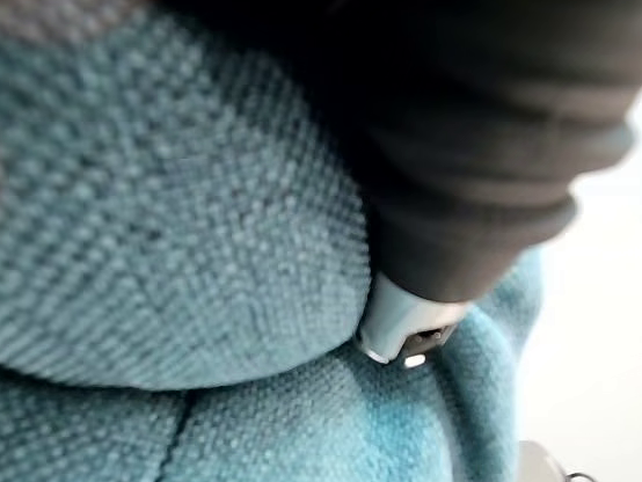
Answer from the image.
The camera is separated from the surface at column 479, row 439 by 9.2 centimetres.
In this image, the depth of the surface at column 139, row 389 is roughly 6.8 centimetres.
Seen from the camera, of the surface at column 100, row 100 and the surface at column 377, row 316 the further one is the surface at column 377, row 316.
The distance from the camera to the surface at column 184, row 314 comes out to 6.2 centimetres.
The distance from the camera to the surface at column 261, row 176 comes out to 6.0 centimetres.
The surface at column 161, row 96 has a depth from the camera of 5.1 centimetres.
The real-world distance between the surface at column 100, row 100 and the surface at column 377, row 316 is approximately 6.2 centimetres.
